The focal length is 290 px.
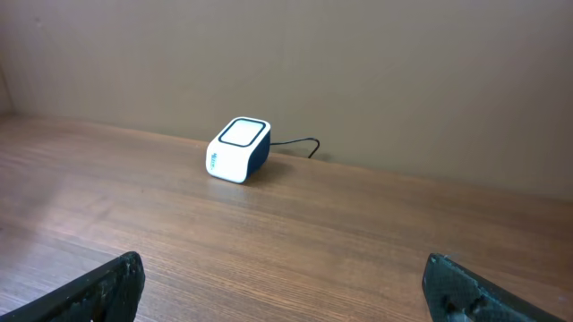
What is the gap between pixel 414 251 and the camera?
0.386 meters

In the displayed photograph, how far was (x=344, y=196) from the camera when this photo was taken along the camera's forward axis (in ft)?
1.665

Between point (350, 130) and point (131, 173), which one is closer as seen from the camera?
point (131, 173)

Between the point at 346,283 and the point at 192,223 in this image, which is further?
the point at 192,223

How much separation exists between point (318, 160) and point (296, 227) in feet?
0.797

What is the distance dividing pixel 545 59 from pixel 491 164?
195 mm

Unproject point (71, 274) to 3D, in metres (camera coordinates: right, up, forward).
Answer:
(-0.239, -0.128, 0.324)

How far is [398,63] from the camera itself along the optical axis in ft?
1.768

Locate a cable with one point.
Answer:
(311, 139)

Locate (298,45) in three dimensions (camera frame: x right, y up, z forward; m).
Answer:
(0.030, 0.230, 0.578)

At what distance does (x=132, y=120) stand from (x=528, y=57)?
2.823ft

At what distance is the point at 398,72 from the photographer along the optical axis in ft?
1.788

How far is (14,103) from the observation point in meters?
0.840

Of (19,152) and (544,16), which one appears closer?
(544,16)

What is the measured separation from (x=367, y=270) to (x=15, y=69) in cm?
102.5

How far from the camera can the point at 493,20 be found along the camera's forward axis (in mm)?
474

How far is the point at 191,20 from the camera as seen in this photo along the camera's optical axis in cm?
62.2

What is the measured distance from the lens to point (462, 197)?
0.524m
